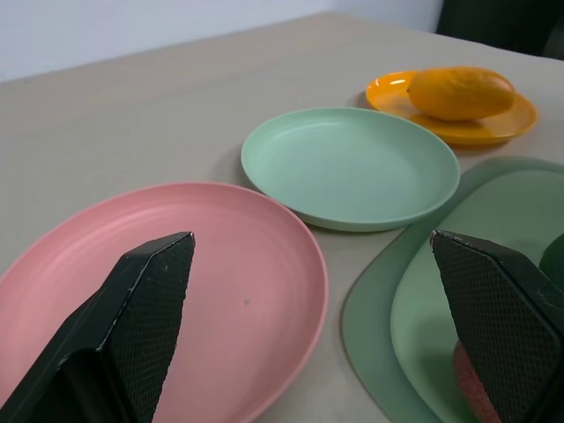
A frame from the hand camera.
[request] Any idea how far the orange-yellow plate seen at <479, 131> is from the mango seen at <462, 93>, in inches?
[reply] About 1.8 inches, straight-line.
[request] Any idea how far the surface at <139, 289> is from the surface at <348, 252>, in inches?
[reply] About 7.6 inches, straight-line.
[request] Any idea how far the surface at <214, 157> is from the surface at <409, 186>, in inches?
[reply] About 7.2 inches, straight-line.
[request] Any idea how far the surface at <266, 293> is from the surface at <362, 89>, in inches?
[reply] About 14.3 inches, straight-line.
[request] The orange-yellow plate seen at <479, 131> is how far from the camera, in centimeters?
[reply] Its depth is about 37.7 centimeters.
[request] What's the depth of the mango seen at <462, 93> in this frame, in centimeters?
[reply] Its depth is about 36.7 centimeters.
